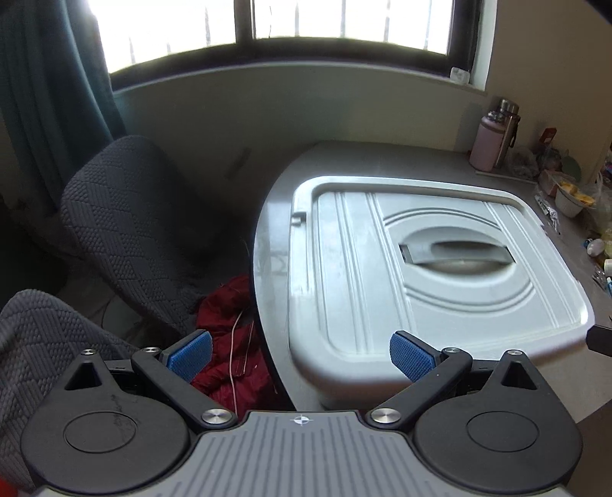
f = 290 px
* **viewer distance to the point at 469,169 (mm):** 722
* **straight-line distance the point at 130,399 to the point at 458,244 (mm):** 259
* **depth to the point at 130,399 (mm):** 60
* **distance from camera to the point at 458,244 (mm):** 235
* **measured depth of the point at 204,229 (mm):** 845
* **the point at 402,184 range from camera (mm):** 295
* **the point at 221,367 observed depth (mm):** 599
